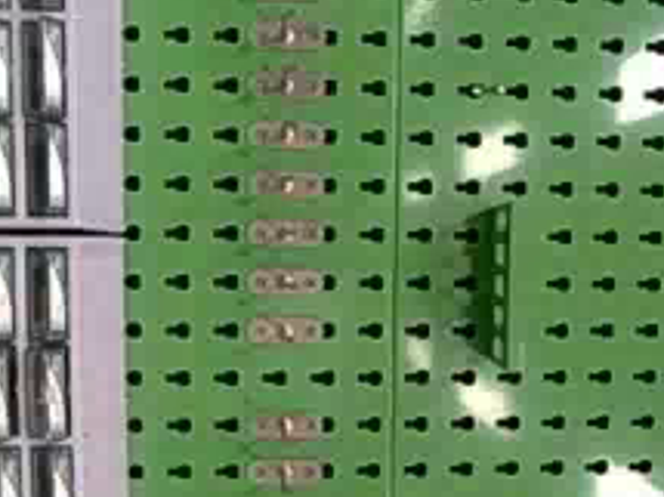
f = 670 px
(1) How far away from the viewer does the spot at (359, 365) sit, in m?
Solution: About 0.69 m
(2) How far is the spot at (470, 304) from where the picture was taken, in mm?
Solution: About 699 mm
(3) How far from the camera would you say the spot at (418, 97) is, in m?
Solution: About 0.70 m
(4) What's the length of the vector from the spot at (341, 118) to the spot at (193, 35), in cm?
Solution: About 17 cm
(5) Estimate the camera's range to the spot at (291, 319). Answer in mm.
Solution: About 686 mm
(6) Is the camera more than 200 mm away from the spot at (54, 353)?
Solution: Yes
